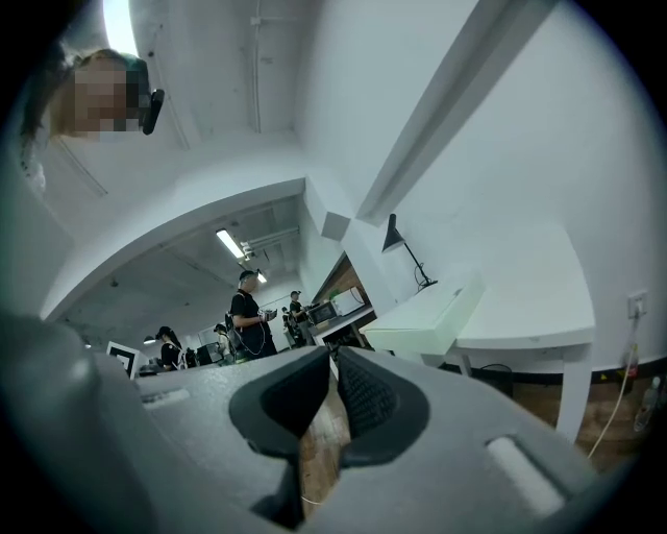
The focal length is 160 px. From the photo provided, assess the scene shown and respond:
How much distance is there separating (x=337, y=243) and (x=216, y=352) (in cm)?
399.5

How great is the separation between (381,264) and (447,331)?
0.967 meters

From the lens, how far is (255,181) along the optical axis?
1347 millimetres

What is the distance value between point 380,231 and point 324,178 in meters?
0.737

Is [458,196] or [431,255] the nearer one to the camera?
[458,196]

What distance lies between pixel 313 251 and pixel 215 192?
2151 millimetres

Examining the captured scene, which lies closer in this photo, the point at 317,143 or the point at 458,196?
the point at 458,196

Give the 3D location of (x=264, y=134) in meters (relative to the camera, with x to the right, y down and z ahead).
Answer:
(-0.908, -1.735, 1.566)

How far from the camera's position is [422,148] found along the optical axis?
67.8 centimetres

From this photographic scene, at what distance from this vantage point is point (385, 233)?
1268 mm

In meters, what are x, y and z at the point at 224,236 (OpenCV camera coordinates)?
(-2.171, -0.631, 2.709)

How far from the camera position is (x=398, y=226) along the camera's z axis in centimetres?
110.4

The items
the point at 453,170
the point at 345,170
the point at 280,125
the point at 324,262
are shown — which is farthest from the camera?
the point at 324,262

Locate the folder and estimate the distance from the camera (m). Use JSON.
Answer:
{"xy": [430, 318], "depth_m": 0.293}

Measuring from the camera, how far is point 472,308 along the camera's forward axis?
323mm

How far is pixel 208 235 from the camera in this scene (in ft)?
10.069

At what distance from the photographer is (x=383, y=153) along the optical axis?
2.499 ft

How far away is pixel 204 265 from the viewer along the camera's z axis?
400.3cm
